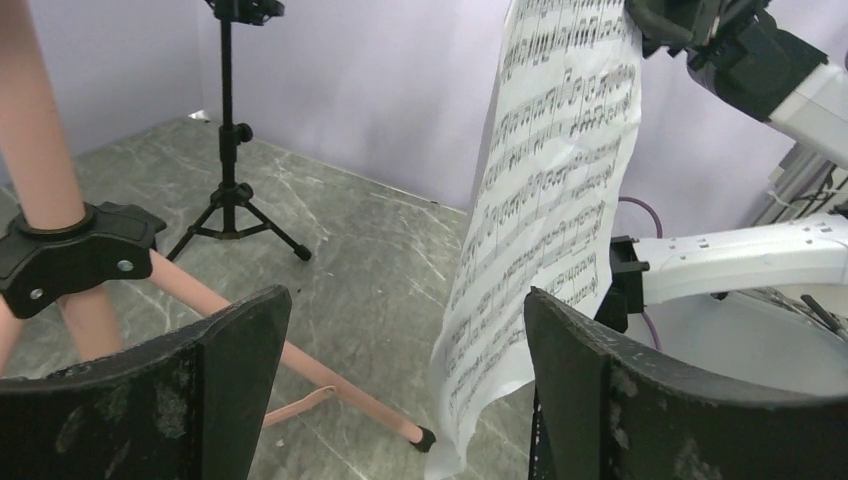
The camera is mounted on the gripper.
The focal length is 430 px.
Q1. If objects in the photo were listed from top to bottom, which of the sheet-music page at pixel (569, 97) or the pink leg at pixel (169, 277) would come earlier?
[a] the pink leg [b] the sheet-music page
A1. b

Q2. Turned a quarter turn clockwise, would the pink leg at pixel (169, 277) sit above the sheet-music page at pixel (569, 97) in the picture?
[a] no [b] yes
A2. b

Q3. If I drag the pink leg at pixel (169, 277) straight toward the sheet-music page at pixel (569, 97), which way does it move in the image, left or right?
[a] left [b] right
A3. b

